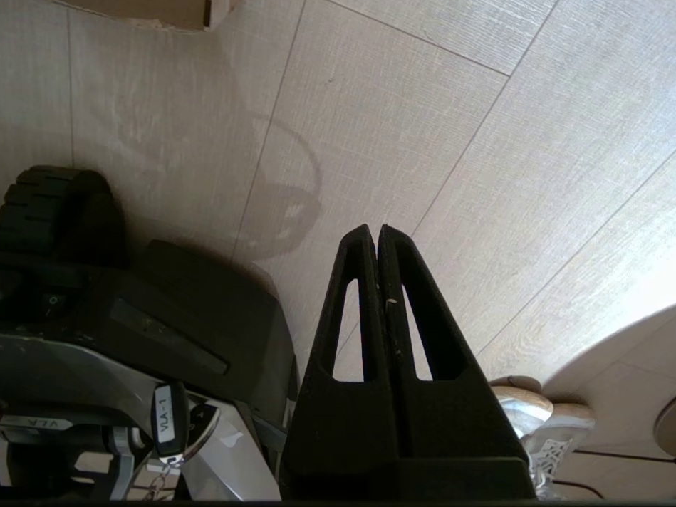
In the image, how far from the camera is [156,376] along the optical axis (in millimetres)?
363

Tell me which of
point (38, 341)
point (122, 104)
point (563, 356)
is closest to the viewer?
point (38, 341)

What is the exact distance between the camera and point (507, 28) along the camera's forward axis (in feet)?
1.33

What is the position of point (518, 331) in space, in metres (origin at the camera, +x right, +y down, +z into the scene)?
(0.259, 0.112, 0.666)

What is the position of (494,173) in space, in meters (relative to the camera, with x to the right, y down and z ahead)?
(0.168, -0.086, 0.500)

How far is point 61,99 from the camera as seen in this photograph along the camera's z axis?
1.548 ft

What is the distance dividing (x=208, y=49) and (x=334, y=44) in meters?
0.12

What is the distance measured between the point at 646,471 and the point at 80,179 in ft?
3.62

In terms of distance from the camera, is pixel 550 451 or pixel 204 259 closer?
pixel 204 259

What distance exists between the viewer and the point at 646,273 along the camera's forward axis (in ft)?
1.91

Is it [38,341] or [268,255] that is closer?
[38,341]

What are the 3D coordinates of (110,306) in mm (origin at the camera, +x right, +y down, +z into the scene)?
(-181, 42, 370)

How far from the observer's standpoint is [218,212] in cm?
55.5

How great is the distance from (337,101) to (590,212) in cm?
31.2

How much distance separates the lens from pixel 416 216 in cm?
54.4

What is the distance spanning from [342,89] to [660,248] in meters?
0.42

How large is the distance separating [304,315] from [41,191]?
1.171ft

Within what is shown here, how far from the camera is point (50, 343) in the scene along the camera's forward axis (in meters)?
0.34

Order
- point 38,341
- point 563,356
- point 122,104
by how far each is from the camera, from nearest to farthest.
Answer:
point 38,341, point 122,104, point 563,356

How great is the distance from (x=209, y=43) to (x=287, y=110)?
0.305ft

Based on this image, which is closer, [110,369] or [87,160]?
[110,369]

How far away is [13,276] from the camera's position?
1.195ft

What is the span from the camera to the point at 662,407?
77.2 centimetres
